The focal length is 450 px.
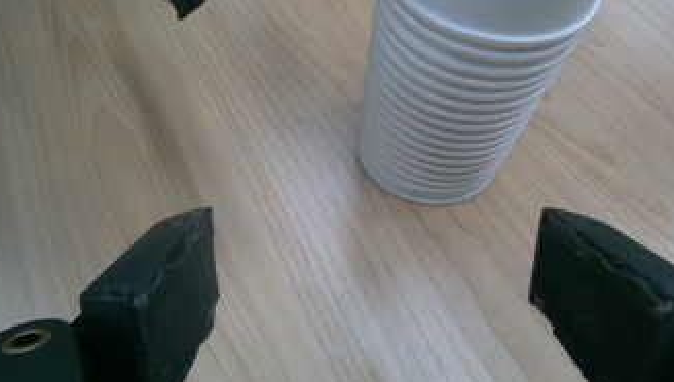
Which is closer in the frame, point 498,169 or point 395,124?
point 395,124

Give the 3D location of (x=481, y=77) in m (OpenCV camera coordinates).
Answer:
(0.047, -0.037, 0.146)

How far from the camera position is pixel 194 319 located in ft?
0.27

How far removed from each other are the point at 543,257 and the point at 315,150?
149 mm

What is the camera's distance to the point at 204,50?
0.26 m

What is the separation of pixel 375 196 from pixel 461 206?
41mm

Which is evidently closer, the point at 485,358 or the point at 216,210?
the point at 485,358

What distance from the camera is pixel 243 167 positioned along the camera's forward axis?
0.22 meters

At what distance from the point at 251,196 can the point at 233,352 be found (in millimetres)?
72

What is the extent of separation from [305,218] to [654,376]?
0.15 metres

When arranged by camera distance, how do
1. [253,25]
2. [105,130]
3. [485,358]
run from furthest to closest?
[253,25], [105,130], [485,358]

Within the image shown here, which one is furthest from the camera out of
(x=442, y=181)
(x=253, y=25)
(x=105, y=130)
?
(x=253, y=25)

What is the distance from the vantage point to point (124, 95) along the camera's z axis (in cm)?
23.9

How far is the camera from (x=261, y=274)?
190 mm

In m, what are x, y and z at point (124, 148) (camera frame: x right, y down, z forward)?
(-0.105, -0.021, 0.221)

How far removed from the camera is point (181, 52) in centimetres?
25.8

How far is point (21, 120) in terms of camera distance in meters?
0.23

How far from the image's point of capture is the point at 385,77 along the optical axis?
170 millimetres

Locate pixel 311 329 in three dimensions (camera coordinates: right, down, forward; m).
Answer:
(-0.010, 0.056, 0.178)

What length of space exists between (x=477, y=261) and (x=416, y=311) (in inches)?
1.48

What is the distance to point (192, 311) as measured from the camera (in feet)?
0.26

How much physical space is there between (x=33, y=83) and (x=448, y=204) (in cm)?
22.7

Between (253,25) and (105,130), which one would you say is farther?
(253,25)
